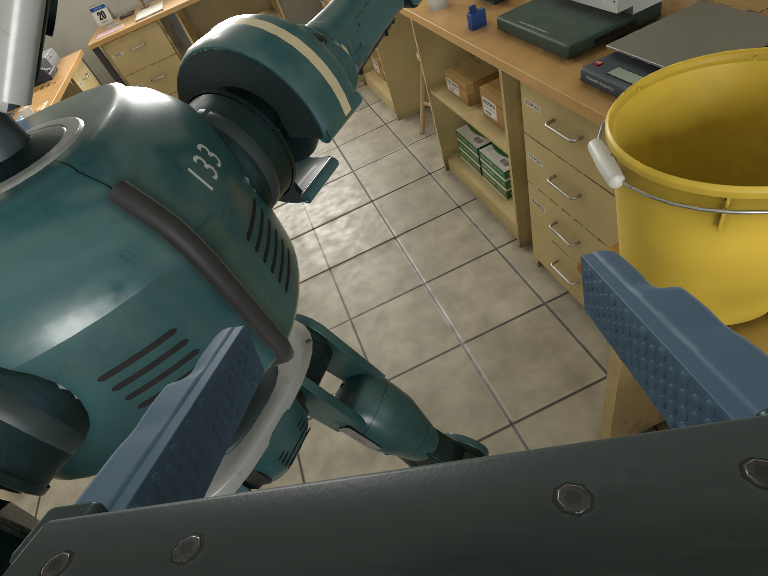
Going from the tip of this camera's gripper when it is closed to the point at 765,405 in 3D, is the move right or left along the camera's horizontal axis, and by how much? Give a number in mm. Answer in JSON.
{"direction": "right", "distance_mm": 53}

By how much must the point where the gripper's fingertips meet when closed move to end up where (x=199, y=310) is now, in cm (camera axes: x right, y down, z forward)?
(-13.1, 0.5, 15.0)

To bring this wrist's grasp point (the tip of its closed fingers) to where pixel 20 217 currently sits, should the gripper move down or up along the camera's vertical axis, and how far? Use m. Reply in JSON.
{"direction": "up", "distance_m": 0.050}

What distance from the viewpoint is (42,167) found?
0.898ft

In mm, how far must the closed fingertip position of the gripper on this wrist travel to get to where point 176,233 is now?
187

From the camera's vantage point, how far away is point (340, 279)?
2030 millimetres

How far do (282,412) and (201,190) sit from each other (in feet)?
1.208

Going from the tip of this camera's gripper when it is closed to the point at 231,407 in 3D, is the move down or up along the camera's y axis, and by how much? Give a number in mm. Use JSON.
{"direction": "down", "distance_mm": 26}

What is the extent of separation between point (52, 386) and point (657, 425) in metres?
1.412

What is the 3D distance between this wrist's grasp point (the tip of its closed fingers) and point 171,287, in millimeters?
195

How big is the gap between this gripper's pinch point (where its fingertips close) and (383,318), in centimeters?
165.8

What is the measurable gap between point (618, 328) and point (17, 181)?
1.058 feet

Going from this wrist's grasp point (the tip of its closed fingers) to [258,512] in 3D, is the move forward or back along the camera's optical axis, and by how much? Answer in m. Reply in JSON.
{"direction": "back", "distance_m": 0.088}

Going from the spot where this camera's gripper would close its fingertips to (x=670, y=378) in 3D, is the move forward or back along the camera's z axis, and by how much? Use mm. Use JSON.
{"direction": "back", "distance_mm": 60}

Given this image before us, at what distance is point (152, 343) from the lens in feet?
0.951

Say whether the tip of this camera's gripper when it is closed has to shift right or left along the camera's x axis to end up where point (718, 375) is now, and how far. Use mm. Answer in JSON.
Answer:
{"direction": "right", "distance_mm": 51}

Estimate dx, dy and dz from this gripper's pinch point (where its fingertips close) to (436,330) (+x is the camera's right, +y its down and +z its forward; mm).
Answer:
(187, 148, 1541)

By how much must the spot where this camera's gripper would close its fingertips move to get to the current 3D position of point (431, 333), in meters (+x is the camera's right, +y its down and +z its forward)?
(0.168, 0.159, 1.538)

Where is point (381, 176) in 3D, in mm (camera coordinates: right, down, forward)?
(-14, -607, 2478)

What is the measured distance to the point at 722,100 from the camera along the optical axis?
614 millimetres
